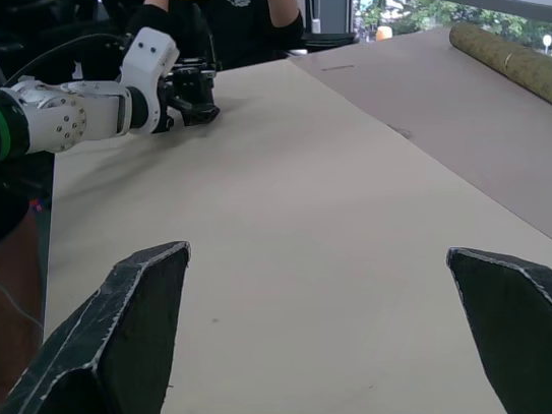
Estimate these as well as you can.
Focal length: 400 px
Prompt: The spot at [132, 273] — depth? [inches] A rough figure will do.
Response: 3 in

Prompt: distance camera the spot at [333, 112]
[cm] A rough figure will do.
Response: 52 cm

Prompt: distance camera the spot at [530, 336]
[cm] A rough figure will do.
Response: 7 cm

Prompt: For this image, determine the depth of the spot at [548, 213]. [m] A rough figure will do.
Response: 0.33 m

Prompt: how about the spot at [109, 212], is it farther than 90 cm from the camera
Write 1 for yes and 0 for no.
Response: 0

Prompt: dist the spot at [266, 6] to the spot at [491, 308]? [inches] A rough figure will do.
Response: 42 in

